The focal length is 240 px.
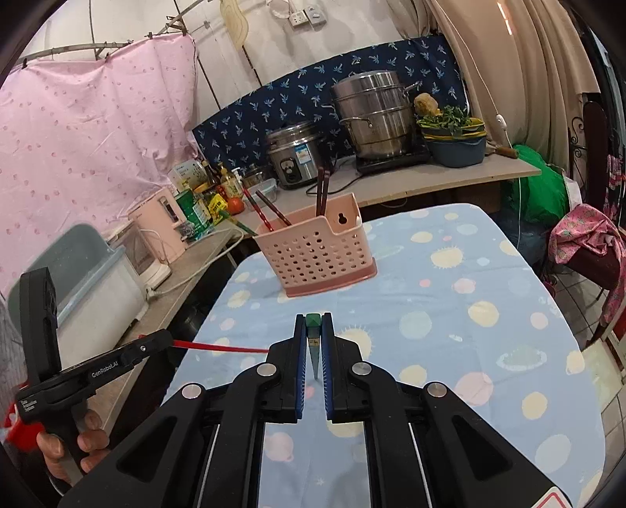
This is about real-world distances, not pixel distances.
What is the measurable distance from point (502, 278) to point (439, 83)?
3.195 feet

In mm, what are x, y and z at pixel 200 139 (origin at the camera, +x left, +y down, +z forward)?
(664, -715, 1159)

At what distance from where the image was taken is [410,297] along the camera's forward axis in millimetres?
357

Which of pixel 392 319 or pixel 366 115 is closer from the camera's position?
pixel 392 319

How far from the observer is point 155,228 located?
69.8 centimetres

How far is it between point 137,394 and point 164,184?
0.931m

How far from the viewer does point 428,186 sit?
601 millimetres

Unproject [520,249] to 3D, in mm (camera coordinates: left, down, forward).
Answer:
(-858, -55, 742)

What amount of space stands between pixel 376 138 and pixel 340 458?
849 mm

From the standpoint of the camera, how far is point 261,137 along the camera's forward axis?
1139mm

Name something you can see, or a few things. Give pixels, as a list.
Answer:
- red chopstick (219, 347)

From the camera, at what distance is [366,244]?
412mm

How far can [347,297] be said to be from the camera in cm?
41.5

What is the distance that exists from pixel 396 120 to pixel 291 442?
0.887 m

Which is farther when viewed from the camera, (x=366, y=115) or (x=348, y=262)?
(x=366, y=115)

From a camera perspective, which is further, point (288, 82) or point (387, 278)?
point (288, 82)

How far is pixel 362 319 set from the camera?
362 mm

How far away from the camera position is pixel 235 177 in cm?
111.7
